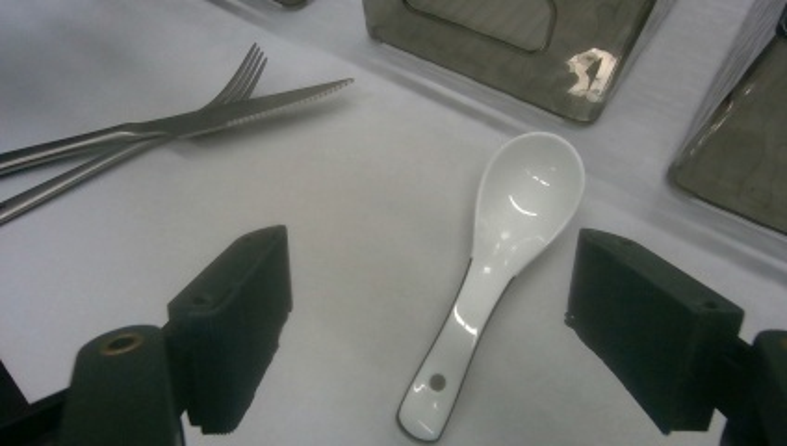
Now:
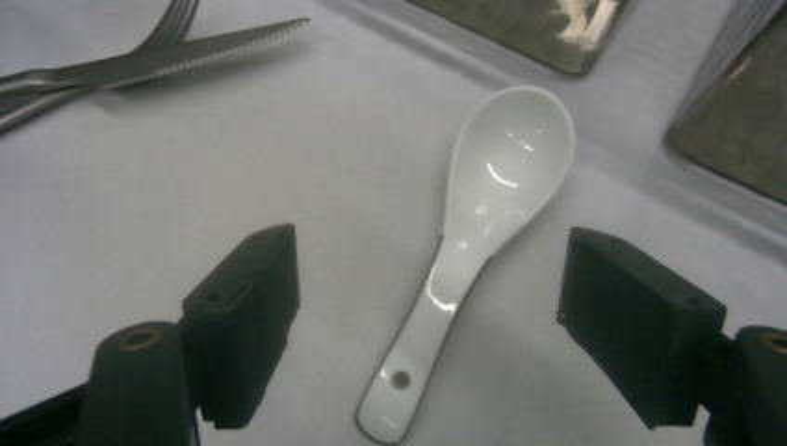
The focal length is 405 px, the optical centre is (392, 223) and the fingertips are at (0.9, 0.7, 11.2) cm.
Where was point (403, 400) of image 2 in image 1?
[440, 400]
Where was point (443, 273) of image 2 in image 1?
[472, 291]
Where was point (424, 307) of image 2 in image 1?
[455, 320]
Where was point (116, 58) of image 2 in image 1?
[190, 113]
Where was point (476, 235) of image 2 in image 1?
[501, 258]
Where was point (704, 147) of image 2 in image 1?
[702, 183]
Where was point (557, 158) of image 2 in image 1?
[570, 192]
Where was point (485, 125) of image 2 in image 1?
[506, 165]
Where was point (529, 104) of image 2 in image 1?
[544, 148]
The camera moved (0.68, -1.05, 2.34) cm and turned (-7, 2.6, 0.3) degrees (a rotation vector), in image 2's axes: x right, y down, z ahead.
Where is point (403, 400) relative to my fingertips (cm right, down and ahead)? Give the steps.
Match in image 1: (440, 400)
Lens distortion: small
Without the rotation = (440, 400) rotated by (7, -2.6, -0.3) degrees = (420, 343)
Disparity in y = 343 − 400 = -57 px
Pixels from centre = 343 − 223 = 120 px
Depth = (focal length × move down − pixels from centre × move ahead) / disparity = (405 × (-1.05) − 120 × 2.34) / (-57) = (-425.25 − 280.8) / (-57) = -706.05 / (-57) = 12.4 cm
Right of the camera = (x − centre x) × depth / focal length = (403 − 392) × 12.4 / 405 = 0.3 cm
Down from the camera = (y − centre y) × depth / focal length = (400 − 223) × 12.4 / 405 = 5.4 cm
From the fingertips = (right, down, depth) − fingertips = (0.3, 5.4, 12.4) − (0.9, 0.7, 11.2) = (-0.6, 4.7, 1.2) cm
Would the fingertips close on that exact spot? no
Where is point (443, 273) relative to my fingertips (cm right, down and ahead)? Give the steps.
Match in image 1: (472, 291)
Lens distortion: small
Without the rotation = (472, 291) rotated by (7, -2.6, -0.3) degrees = (452, 240)
Disparity in y = 240 − 273 = -33 px
Pixels from centre = 240 − 223 = 17 px
Depth = (focal length × move down − pixels from centre × move ahead) / disparity = (405 × (-1.05) − 17 × 2.34) / (-33) = (-425.25 − 39.78) / (-33) = -465.03 / (-33) = 14.1 cm
Right of the camera = (x − centre x) × depth / focal length = (443 − 392) × 14.1 / 405 = 1.8 cm
Down from the camera = (y − centre y) × depth / focal length = (273 − 223) × 14.1 / 405 = 1.7 cm
From the fingertips = (right, down, depth) − fingertips = (1.8, 1.7, 14.1) − (0.9, 0.7, 11.2) = (0.9, 1.0, 2.9) cm
Would the fingertips close on that exact spot? no
